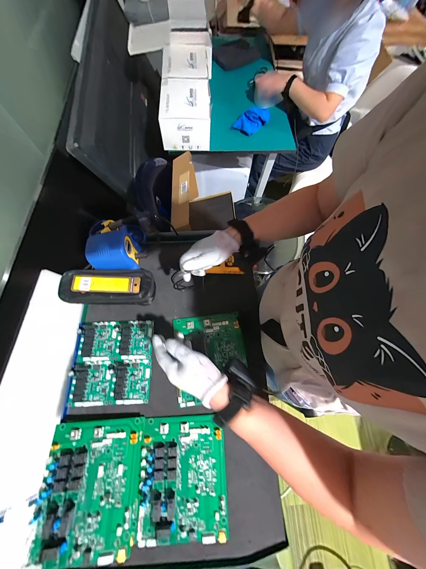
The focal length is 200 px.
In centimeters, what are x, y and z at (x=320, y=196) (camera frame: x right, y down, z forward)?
(21.6, -17.8, 39.6)

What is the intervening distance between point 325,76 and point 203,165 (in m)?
0.630

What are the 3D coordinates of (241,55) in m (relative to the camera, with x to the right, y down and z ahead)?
(0.153, -1.209, 1.035)

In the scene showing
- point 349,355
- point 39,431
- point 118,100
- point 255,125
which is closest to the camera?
point 349,355

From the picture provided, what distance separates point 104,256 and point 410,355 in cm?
55.1

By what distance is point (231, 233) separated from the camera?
377 mm

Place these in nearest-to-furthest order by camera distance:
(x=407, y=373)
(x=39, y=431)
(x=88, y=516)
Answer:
(x=407, y=373)
(x=88, y=516)
(x=39, y=431)

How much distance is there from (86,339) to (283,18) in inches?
62.13

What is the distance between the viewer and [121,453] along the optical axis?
1.308 feet

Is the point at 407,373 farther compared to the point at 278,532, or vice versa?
the point at 278,532

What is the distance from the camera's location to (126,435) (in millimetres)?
409

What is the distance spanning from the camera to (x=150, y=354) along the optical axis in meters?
0.486

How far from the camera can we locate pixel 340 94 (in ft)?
2.715

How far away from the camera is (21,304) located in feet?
2.532

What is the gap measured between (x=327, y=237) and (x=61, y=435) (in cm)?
60.2

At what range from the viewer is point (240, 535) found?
37.1 cm

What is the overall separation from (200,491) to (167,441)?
109 millimetres

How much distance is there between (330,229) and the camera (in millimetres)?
235

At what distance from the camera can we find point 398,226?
0.580ft

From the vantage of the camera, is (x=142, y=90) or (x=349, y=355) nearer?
(x=349, y=355)

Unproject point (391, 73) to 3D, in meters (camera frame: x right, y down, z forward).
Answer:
(0.975, -1.155, 1.072)

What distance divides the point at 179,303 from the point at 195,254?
0.182 metres

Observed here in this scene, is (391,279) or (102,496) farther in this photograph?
(102,496)
